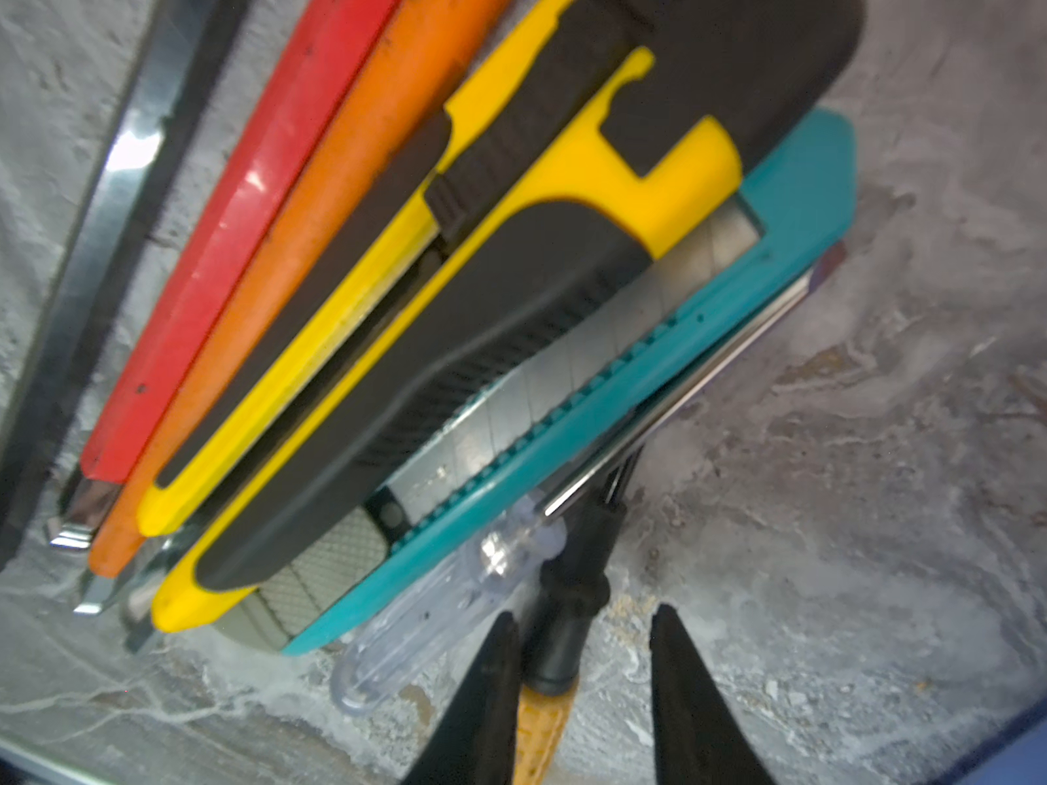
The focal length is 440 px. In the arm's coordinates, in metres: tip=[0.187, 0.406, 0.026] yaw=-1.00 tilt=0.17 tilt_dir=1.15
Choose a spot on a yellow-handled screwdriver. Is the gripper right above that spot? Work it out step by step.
Yellow-handled screwdriver: at (543, 734)
Spot straight below the gripper: (571, 635)
Gap right in the picture: about -0.005 m
Gap up in the picture: about -0.019 m
Picture right, in the arm's axes = (cos(yaw), sin(yaw)) = (cos(-1.00), sin(-1.00)) = (0.540, -0.841)
Picture up, in the arm's axes = (-sin(yaw), cos(yaw)) = (0.841, 0.540)
Move = gap right * picture right + gap up * picture up = -0.005 * (0.540, -0.841) + (-0.019) * (0.841, 0.540) = (-0.019, -0.006) m
Target = tip + move = (0.187, 0.406) + (-0.019, -0.006) = (0.168, 0.400) m
Length of the move = sqrt((-0.019)^2 + (-0.006)^2) = 0.01992 m
Lined up (within 0.02 m)? 0.01992 < 0.02, so yes
